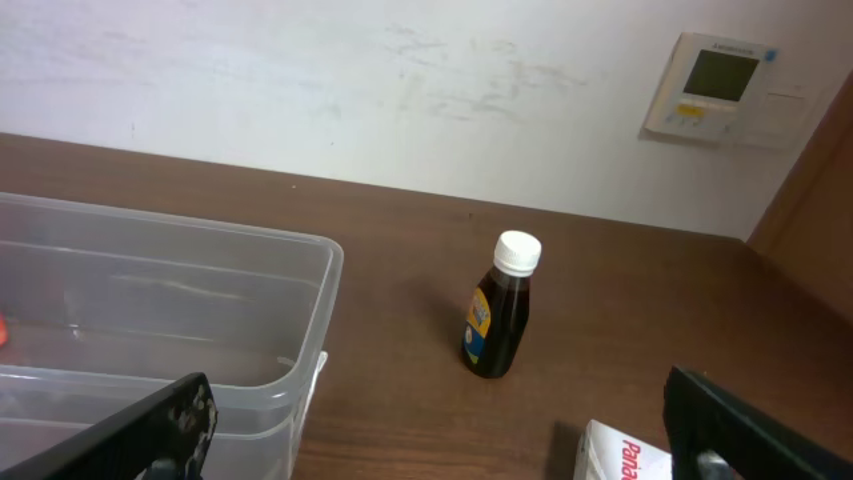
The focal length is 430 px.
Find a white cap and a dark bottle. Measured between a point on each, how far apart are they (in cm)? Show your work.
White cap: pixel (520, 247), depth: about 29.4 cm
Dark bottle: pixel (499, 308), depth: about 30.8 cm
Gap across the image: about 4.6 cm
Depth gap = 30.8 - 29.4 = 1.4 cm
Straight-line distance = sqrt(gap across the image^2 + depth gap^2) = sqrt(4.6^2 + 1.4^2) = 4.8 cm
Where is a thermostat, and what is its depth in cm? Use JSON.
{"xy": [709, 95], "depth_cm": 59.1}
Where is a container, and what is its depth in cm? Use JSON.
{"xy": [149, 298], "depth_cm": 29.6}
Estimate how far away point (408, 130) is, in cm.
60.1
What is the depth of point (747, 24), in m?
0.55
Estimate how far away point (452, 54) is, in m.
0.56
